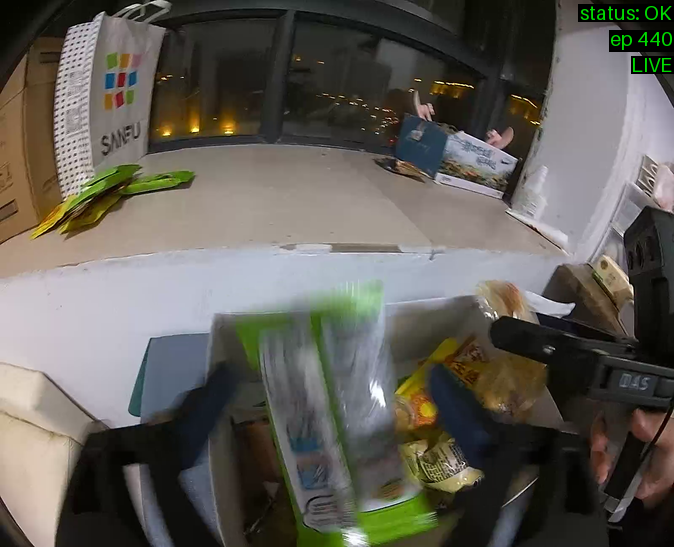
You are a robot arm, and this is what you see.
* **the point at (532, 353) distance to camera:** 0.105 m
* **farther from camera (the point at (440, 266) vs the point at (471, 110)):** the point at (471, 110)
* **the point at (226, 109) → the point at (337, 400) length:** 0.754 m
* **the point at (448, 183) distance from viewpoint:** 0.587 m
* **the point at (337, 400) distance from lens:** 0.157 m
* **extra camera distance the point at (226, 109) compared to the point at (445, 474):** 0.392 m
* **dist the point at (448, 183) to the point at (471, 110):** 0.428 m
